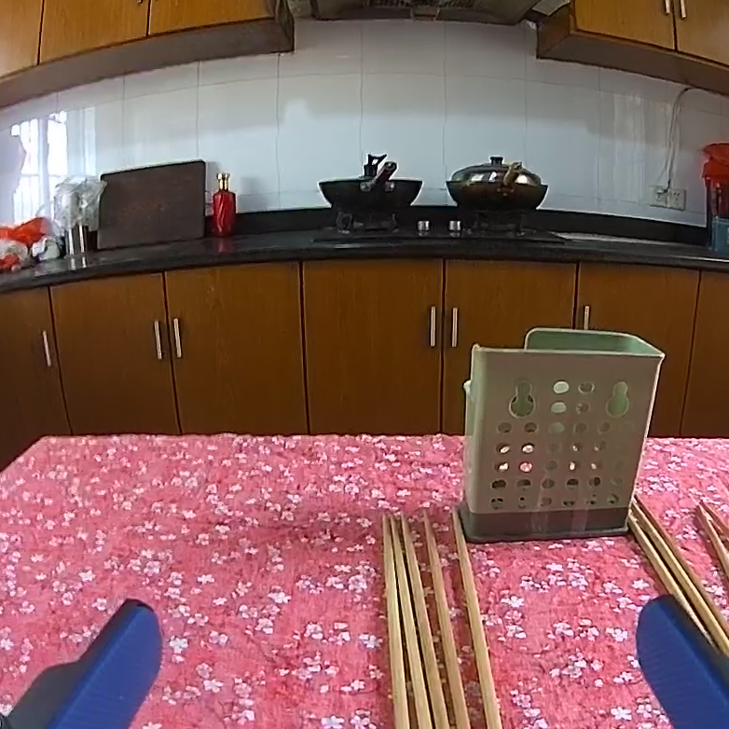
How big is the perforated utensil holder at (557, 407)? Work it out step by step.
Actual size ≈ 15.9 cm
Edge pixels: (559, 537), (566, 329)
Size in the image = √((566 − 559)² + (537 − 329)²) = 208 px
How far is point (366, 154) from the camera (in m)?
1.895
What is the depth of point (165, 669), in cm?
29.0
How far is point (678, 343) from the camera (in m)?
1.650
